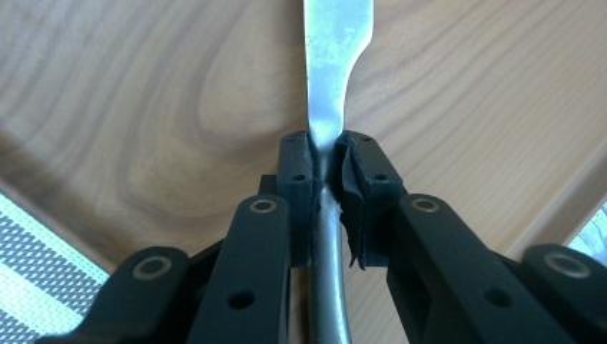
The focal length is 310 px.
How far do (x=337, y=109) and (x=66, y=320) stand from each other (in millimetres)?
111

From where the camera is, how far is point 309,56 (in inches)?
3.68

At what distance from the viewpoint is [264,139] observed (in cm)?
10.9

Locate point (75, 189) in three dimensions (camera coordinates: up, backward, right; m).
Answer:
(-0.005, -0.095, -0.070)

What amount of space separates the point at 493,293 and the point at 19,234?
12.5 centimetres

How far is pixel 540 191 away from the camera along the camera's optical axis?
0.481 feet

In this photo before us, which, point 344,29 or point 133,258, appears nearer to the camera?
point 133,258

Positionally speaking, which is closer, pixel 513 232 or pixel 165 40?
pixel 165 40

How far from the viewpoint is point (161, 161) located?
10.1 centimetres

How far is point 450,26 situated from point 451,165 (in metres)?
0.06

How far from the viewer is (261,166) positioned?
0.361 ft

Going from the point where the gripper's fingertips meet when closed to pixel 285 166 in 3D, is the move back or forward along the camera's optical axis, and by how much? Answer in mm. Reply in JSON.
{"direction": "back", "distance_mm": 29}

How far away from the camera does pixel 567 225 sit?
14.6 cm

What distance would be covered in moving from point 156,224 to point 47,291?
39mm

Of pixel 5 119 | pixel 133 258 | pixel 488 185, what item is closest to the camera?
pixel 133 258

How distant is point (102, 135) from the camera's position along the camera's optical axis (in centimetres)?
9.5

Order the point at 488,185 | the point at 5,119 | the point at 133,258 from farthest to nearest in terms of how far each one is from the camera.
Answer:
the point at 488,185, the point at 5,119, the point at 133,258

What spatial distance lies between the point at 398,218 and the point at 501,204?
9.6cm

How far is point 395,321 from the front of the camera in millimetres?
134

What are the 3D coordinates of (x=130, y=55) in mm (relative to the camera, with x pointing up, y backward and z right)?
(36, -95, -53)

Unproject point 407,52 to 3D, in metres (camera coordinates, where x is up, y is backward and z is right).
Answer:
(0.046, -0.120, 0.040)

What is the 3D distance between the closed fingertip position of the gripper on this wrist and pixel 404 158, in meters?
0.03

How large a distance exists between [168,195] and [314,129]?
0.05 metres

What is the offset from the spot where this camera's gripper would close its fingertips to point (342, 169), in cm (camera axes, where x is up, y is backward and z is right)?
(0.3, 2.2, 0.1)

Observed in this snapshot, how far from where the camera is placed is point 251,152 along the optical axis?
0.356 ft

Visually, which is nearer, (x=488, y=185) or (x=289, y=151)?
(x=289, y=151)

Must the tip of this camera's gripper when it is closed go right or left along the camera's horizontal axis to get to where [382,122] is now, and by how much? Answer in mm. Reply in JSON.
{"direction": "right", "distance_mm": 21}
